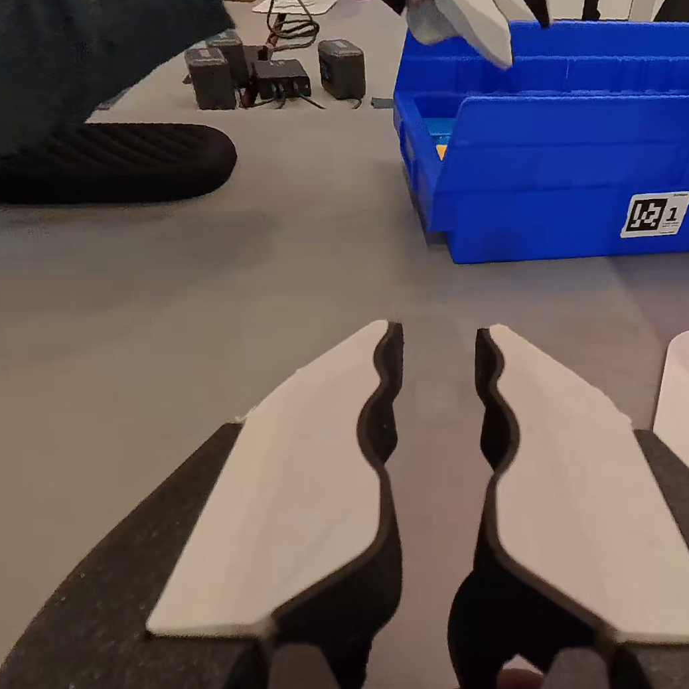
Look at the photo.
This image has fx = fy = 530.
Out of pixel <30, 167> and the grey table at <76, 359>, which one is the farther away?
pixel <30, 167>

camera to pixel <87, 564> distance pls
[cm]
7.5

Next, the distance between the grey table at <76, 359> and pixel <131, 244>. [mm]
117

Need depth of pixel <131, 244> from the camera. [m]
0.389

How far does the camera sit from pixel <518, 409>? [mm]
92

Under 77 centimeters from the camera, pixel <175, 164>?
yes

